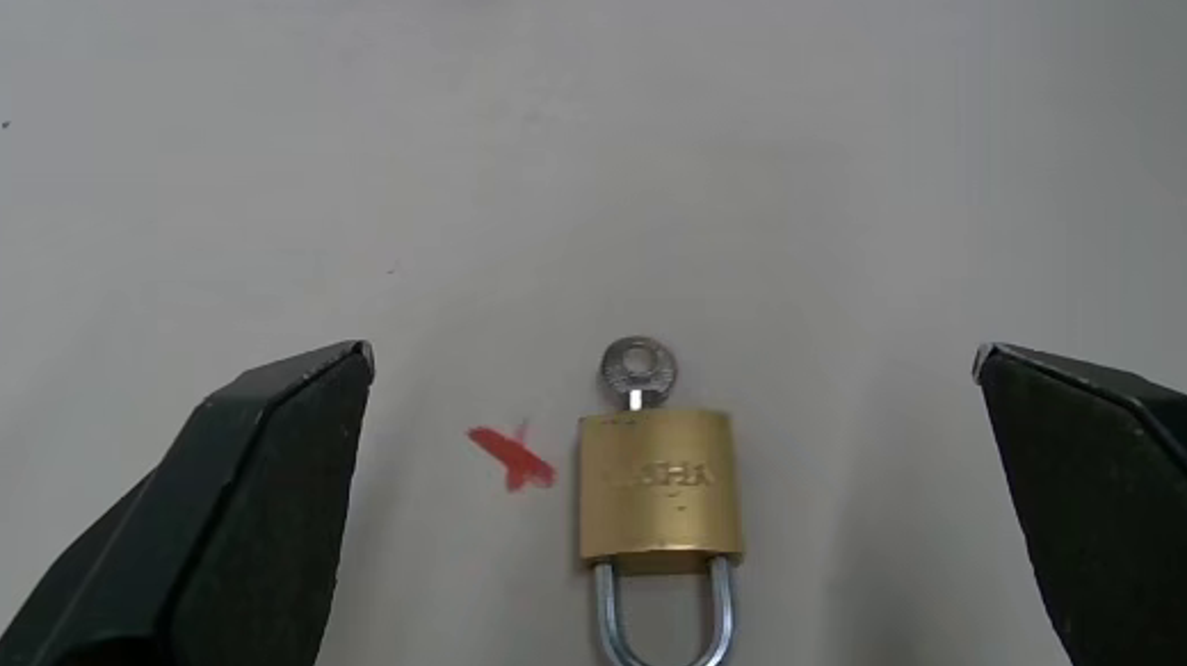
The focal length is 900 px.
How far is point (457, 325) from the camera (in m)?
0.15
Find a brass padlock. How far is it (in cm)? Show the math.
Location: (658, 468)
Opposite edges: (580, 515), (738, 515)
Span in the image = 738 - 580 = 158 px
True span ≈ 2.2 cm
Distance = focal length * true span / span in the image = 900 * 2.2 / 158 = 12.5 cm
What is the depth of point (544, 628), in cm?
12.2
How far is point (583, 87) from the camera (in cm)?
18.0
